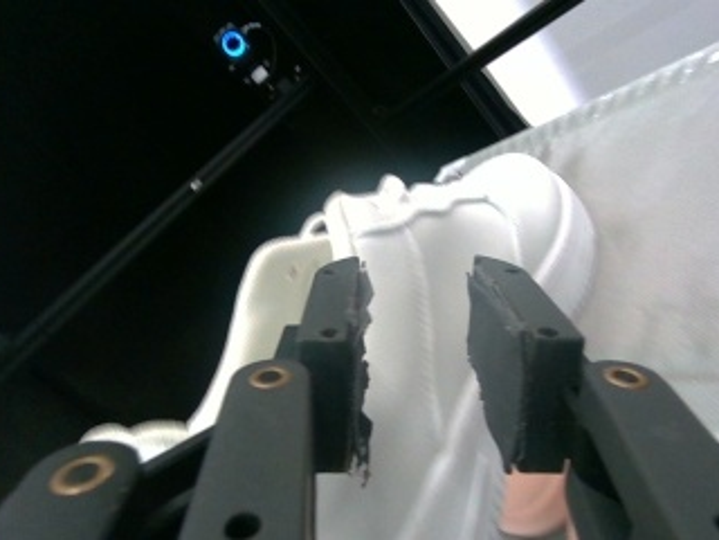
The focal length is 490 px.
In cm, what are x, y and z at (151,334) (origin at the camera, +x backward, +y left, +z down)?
(-112.7, 47.5, 14.7)

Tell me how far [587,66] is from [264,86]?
886mm

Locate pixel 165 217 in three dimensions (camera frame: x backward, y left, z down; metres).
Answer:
(-1.106, 0.435, -0.118)

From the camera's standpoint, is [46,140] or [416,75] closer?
[46,140]

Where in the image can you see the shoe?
(428, 293)

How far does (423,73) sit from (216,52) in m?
0.54

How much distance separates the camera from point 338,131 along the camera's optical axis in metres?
1.36

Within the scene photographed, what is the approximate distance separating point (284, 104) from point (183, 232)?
1.387ft

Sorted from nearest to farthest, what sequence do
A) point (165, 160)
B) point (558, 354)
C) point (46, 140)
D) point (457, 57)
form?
1. point (558, 354)
2. point (46, 140)
3. point (165, 160)
4. point (457, 57)

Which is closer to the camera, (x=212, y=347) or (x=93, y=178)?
(x=93, y=178)

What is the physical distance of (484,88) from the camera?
1.36 m

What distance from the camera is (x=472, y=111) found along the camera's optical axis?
4.581 ft

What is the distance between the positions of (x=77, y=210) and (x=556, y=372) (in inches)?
44.98

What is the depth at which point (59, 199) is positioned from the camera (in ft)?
3.31

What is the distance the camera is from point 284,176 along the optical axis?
4.251ft

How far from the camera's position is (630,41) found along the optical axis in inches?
49.18

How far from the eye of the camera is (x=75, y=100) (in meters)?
1.03

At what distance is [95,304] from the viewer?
3.483ft
